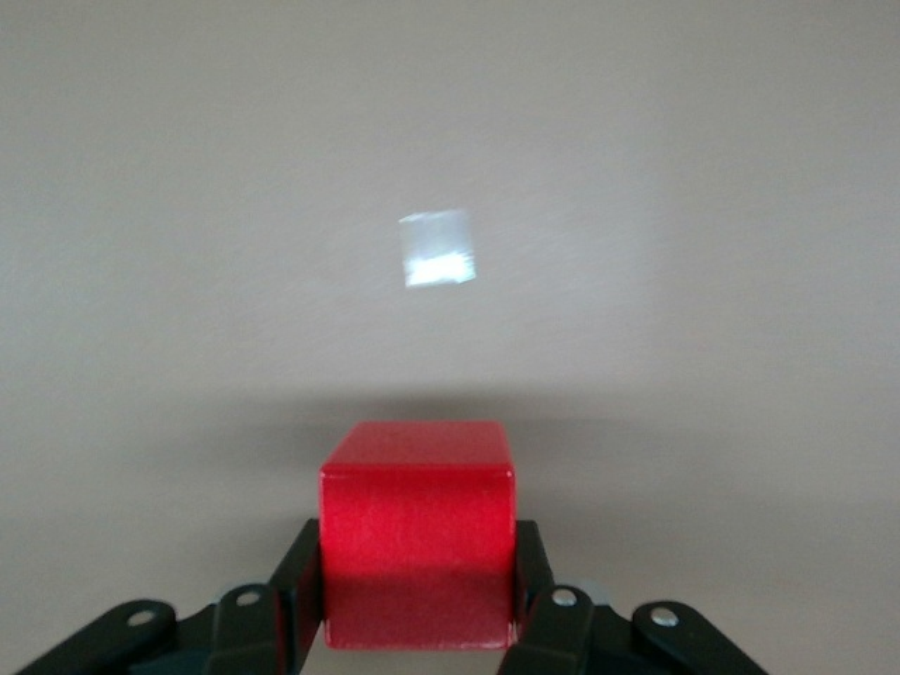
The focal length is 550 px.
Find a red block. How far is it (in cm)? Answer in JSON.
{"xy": [416, 495], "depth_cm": 13.8}
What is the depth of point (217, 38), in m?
0.22
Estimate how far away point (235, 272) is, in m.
0.22
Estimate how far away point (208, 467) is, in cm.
22.3
